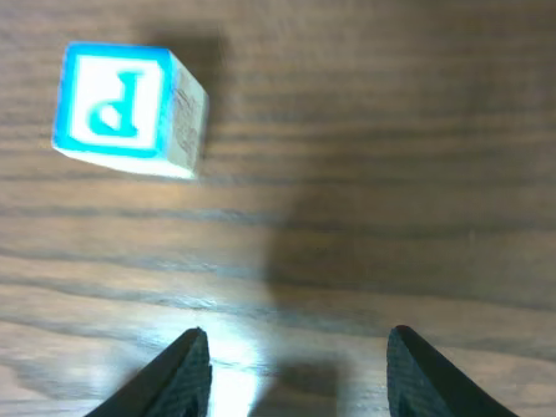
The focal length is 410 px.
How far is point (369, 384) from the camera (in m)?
0.128
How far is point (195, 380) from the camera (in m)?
0.087
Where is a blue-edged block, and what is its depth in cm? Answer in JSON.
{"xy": [131, 113], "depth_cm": 10.5}
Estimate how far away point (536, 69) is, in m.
0.127
